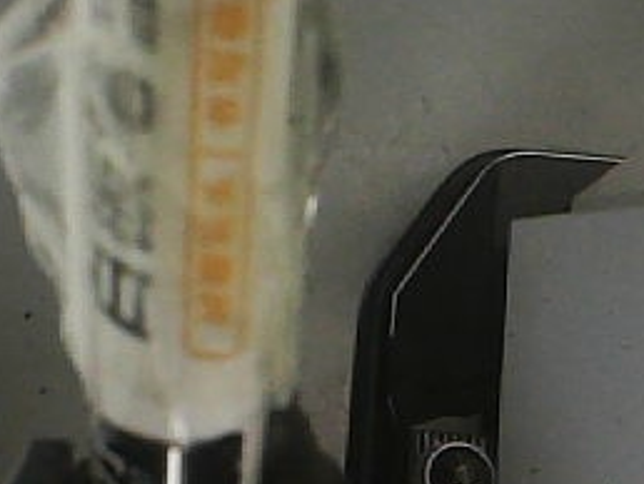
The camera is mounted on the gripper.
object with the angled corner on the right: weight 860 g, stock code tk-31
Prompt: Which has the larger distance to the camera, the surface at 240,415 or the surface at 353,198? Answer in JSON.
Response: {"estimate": "surface at 353,198"}

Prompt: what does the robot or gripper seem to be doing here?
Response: picking up or moving a wrapped package

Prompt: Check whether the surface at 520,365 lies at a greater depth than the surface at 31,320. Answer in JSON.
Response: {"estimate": false}

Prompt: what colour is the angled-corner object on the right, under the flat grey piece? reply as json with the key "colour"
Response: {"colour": "black"}

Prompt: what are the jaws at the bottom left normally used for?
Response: gripping and holding things

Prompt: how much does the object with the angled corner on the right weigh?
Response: 860 g

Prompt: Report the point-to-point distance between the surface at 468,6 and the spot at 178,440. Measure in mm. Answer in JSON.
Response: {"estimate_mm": 1095}

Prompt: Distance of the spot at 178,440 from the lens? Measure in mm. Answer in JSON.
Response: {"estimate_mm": 98}

